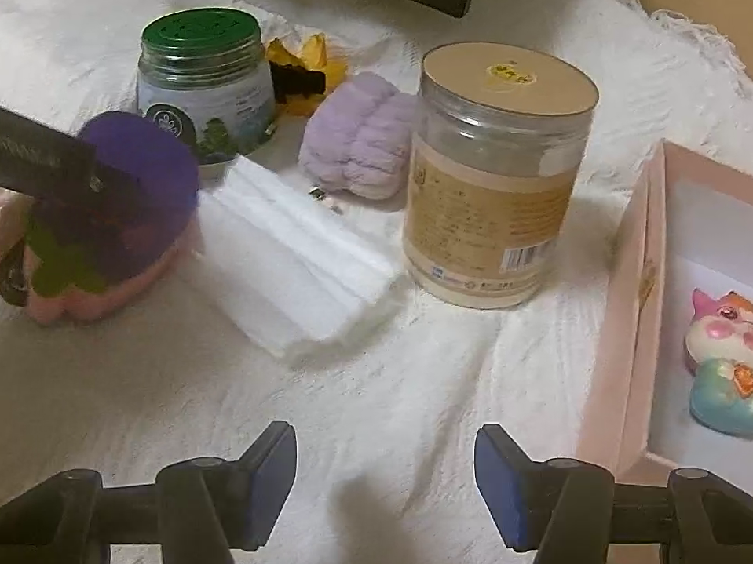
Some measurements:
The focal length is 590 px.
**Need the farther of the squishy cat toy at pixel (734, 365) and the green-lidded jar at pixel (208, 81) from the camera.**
The green-lidded jar

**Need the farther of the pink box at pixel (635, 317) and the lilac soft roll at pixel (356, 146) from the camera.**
The lilac soft roll

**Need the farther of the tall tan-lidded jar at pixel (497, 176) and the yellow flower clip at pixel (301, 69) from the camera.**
The yellow flower clip

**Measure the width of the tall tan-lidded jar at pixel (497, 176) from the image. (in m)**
0.070 metres

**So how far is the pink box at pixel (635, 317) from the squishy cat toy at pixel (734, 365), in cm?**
6.0 centimetres

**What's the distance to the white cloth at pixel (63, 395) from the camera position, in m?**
0.217 metres

